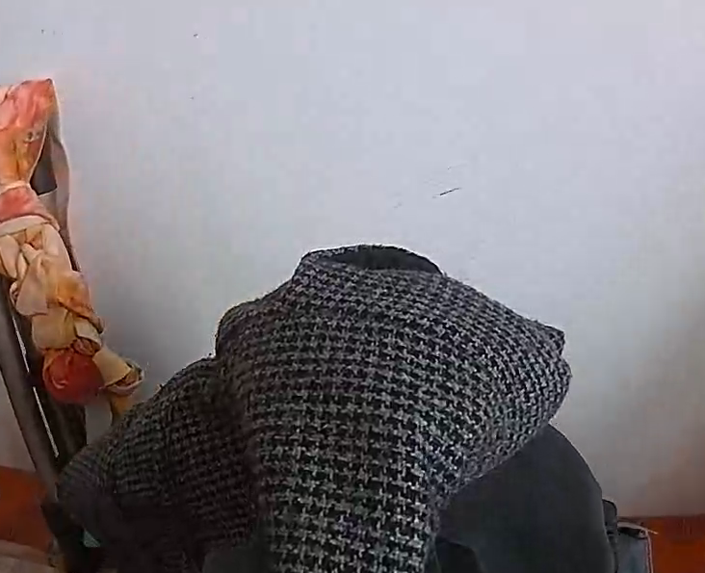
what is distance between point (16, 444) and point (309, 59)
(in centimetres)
I get 41.0cm.
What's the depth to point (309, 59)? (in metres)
Depth: 0.269m.
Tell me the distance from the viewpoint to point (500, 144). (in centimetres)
Close to 27.4cm.
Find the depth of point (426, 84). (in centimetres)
Approximately 26.6cm.
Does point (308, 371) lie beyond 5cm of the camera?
yes
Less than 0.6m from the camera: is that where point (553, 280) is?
yes
